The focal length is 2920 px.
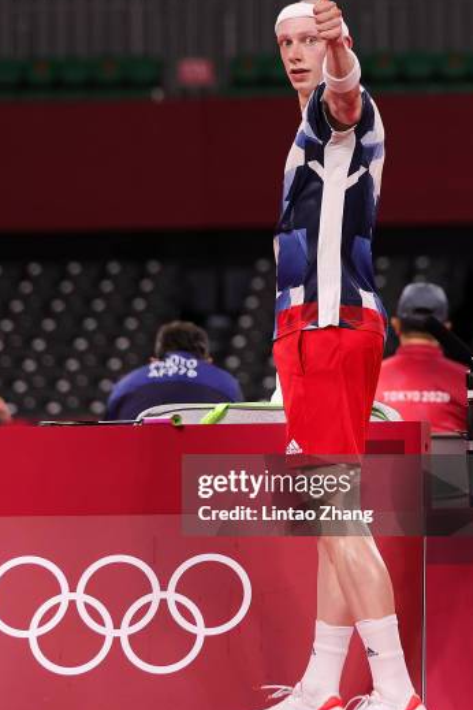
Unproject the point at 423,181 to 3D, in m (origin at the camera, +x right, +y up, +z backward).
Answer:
(1.71, 1.59, -26.71)

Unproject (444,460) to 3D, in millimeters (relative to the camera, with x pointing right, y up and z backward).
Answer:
(580, -293, -8107)

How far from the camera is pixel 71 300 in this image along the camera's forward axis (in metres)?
27.3

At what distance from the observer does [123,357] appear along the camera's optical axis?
25.7 m

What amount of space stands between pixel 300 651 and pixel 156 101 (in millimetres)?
20021

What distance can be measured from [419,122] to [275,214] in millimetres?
1554

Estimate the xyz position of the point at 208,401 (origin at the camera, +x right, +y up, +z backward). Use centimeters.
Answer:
(-11, -19, -1161)

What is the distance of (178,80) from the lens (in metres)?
28.0

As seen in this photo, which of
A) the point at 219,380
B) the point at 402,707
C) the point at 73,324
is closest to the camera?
the point at 402,707

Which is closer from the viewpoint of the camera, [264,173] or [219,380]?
[219,380]

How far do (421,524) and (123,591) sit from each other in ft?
2.51

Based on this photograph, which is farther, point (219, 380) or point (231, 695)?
point (219, 380)

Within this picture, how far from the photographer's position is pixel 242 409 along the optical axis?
7644 millimetres

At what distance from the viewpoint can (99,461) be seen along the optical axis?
727cm

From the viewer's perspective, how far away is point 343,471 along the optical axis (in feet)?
22.3

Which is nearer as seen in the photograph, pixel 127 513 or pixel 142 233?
pixel 127 513

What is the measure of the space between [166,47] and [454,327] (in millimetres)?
4653

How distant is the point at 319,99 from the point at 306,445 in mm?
810

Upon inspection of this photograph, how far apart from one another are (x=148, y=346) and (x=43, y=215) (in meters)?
1.97

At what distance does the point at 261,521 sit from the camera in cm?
728

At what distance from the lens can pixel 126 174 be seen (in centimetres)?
2707

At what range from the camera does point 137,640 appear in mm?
7247

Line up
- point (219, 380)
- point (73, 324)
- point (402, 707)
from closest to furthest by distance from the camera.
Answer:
point (402, 707), point (219, 380), point (73, 324)
